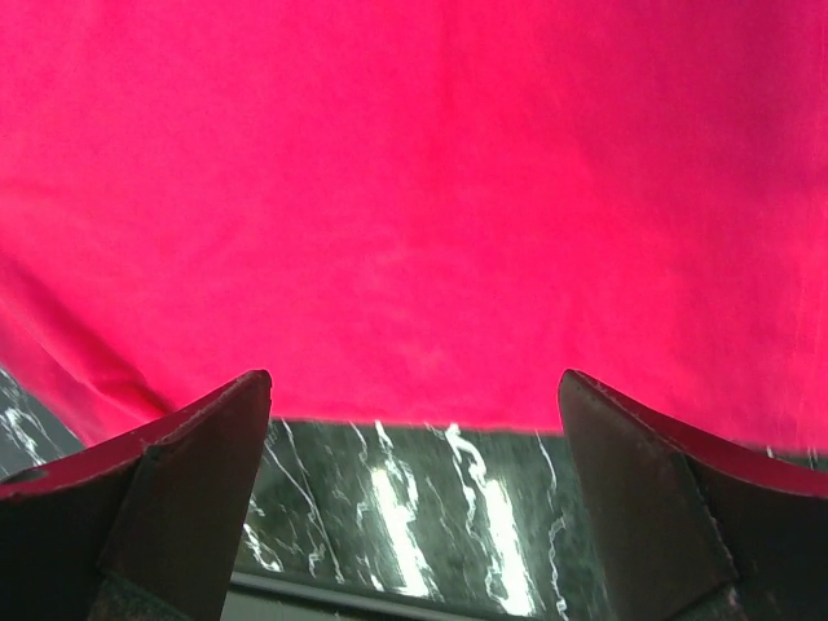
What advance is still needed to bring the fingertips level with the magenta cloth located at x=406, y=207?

About 124mm.

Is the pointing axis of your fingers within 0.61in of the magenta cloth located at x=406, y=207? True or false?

False.

